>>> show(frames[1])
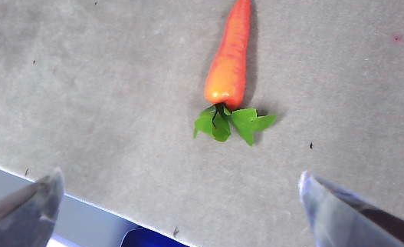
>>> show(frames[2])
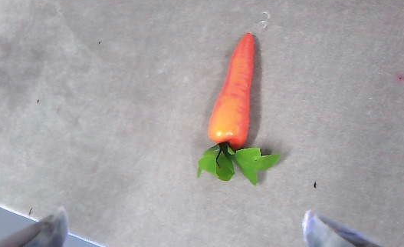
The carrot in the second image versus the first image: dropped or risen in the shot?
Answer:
dropped
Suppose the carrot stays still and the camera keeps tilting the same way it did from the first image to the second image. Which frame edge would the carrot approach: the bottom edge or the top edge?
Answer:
the bottom edge
